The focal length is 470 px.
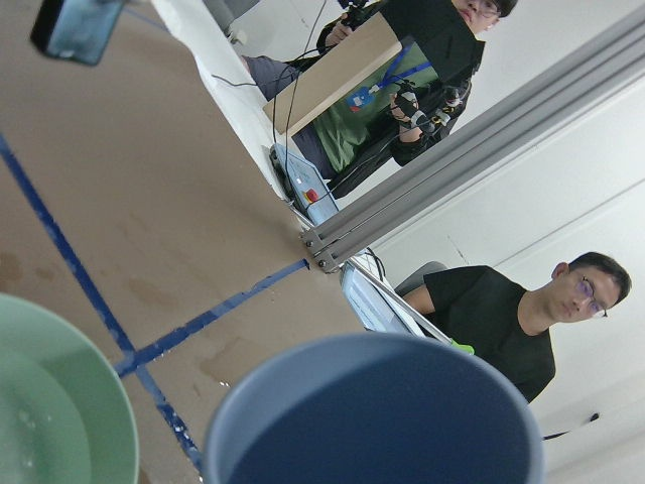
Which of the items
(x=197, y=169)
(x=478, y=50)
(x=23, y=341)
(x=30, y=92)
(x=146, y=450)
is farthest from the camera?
(x=478, y=50)

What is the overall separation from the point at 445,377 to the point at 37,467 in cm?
18.0

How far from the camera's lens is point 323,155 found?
1612mm

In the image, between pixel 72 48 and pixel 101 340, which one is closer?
pixel 72 48

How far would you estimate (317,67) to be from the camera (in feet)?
4.106

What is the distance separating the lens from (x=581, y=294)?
139.6 cm

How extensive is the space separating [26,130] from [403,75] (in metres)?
1.434

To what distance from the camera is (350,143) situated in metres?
1.616

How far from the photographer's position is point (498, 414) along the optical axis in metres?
0.164

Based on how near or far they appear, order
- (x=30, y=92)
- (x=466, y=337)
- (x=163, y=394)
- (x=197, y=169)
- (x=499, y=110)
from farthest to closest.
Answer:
(x=466, y=337) > (x=499, y=110) > (x=197, y=169) > (x=30, y=92) > (x=163, y=394)

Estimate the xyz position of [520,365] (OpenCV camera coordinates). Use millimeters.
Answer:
(630, 401, 1492)

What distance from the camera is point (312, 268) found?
2.059 feet

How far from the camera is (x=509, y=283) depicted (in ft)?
5.152

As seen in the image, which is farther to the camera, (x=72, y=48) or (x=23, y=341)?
(x=23, y=341)

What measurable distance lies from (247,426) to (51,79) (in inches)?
14.00

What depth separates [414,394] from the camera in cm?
18.2

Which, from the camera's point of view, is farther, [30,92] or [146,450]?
[30,92]

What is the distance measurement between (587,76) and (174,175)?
474 millimetres

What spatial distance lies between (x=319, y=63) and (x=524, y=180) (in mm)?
1544

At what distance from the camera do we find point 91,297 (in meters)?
0.293

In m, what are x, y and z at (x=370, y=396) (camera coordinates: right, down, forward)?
(0.018, 0.062, 0.185)

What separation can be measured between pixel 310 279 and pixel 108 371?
1.286ft

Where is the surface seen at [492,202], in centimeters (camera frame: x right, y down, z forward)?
(88.0, -20.0, 243.4)
